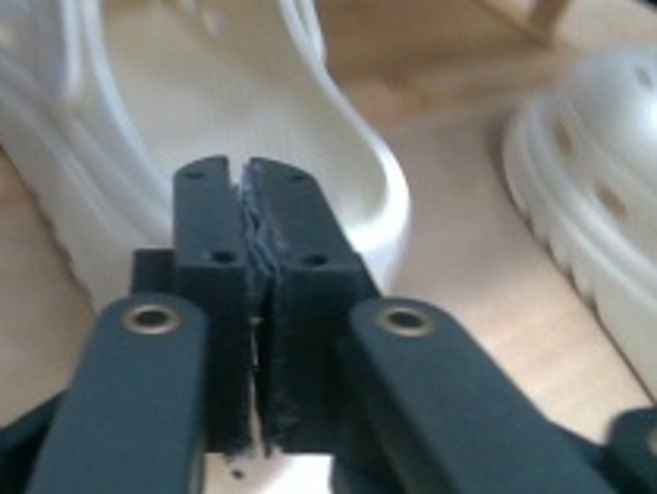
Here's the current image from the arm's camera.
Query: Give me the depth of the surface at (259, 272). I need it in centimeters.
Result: 9 centimeters
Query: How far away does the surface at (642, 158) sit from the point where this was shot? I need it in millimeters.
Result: 273 millimeters
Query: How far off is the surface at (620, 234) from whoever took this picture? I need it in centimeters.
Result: 28 centimeters
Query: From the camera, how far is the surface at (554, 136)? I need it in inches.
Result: 12 inches
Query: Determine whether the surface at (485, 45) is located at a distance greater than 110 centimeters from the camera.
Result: No
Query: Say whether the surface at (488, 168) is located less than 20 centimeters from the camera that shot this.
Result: No
